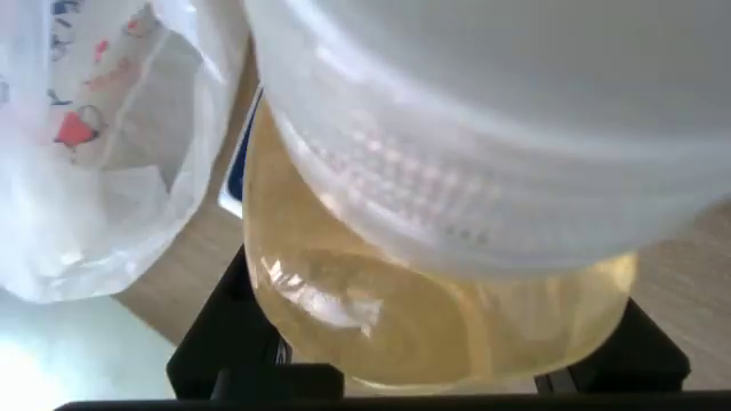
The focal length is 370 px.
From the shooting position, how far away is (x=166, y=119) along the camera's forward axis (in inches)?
13.21

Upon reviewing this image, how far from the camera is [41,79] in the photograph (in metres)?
0.321

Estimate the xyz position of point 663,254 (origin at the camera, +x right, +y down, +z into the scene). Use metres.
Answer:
(0.175, 0.029, 0.217)

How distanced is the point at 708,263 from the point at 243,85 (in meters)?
0.350

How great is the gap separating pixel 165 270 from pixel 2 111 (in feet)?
0.604

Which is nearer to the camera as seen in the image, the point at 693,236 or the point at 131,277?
the point at 693,236

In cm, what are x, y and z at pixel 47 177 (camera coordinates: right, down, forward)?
(-28.0, -2.4, 32.4)

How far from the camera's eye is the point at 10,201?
305mm

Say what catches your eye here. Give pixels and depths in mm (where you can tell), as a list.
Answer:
- bottle (434, 297)
- shopping bag (102, 150): 337 mm

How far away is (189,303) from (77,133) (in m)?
0.188

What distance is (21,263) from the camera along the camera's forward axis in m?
0.282

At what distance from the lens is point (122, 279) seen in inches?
12.87

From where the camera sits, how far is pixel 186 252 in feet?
1.112

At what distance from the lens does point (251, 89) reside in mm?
319

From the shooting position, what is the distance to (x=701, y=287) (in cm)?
20.9

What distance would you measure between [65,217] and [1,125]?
0.091 meters

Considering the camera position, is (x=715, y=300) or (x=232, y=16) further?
(x=232, y=16)
